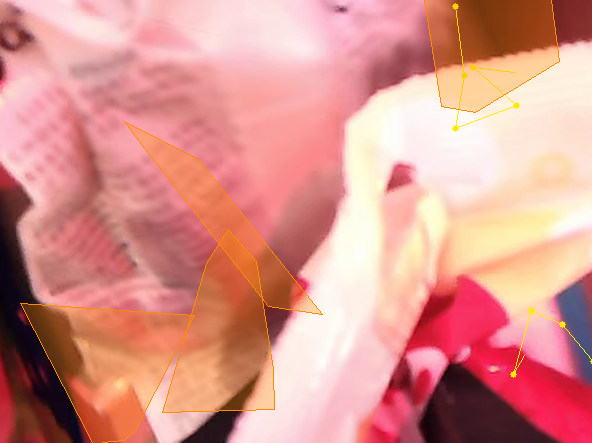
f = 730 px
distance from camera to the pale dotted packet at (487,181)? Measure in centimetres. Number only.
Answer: 9.4
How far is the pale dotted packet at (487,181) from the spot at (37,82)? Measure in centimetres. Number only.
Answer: 5.9
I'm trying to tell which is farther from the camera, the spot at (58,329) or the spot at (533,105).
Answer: spot at (58,329)
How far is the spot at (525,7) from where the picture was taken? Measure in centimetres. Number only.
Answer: 17.8
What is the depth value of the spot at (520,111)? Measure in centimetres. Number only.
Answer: 9.3
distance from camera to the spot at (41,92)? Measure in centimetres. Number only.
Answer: 9.5
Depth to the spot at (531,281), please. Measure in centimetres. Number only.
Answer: 10.4
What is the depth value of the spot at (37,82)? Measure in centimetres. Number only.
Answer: 9.5
